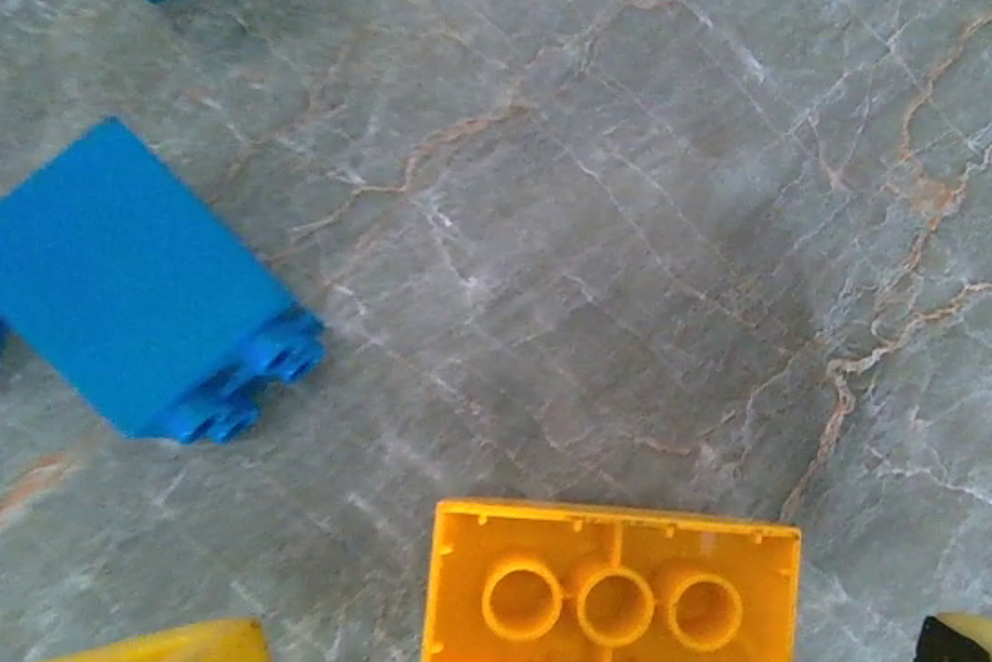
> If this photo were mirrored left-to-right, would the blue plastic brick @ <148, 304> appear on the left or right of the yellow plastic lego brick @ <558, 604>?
right
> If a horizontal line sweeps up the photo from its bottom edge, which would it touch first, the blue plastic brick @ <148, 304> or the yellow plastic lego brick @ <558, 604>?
the yellow plastic lego brick
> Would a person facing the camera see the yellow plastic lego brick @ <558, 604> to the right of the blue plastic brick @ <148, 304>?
no
